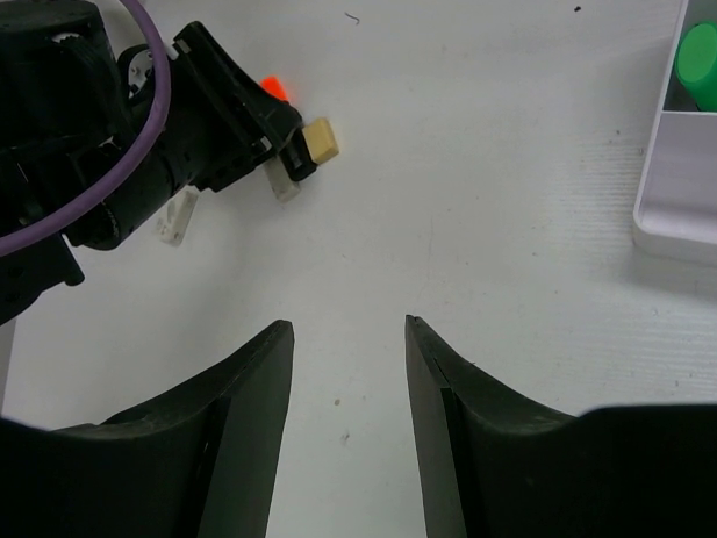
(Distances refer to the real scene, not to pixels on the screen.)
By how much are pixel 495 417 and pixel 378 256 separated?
0.29 m

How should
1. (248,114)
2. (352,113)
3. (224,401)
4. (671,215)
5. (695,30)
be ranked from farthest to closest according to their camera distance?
(352,113) > (248,114) > (671,215) > (695,30) > (224,401)

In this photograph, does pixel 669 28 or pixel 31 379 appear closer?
pixel 669 28

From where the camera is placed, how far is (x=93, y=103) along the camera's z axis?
0.22 metres

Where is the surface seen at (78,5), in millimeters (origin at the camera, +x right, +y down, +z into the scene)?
(-128, -121, 209)

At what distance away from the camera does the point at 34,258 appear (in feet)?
0.72

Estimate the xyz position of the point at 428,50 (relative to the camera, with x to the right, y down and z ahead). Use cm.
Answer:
(5.4, -17.0, 35.5)

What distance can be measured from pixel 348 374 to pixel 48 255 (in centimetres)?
21.5

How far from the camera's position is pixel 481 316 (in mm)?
311

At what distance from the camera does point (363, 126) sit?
0.38 meters

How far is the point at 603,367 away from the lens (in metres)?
0.27

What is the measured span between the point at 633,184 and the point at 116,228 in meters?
0.30

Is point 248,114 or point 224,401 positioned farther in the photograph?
point 248,114

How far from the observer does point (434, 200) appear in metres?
0.34

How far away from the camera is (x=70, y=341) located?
556mm

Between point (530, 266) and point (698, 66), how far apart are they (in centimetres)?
14.7

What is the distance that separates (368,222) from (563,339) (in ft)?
0.54

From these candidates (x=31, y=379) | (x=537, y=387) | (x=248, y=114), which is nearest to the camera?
(x=537, y=387)

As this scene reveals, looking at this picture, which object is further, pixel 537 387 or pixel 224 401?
pixel 537 387

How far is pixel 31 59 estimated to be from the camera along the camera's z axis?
19.6 centimetres

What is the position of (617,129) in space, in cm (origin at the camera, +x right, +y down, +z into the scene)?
(16.2, -8.7, 28.1)

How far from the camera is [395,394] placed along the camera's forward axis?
0.34 metres

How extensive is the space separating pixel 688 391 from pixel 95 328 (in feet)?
1.85
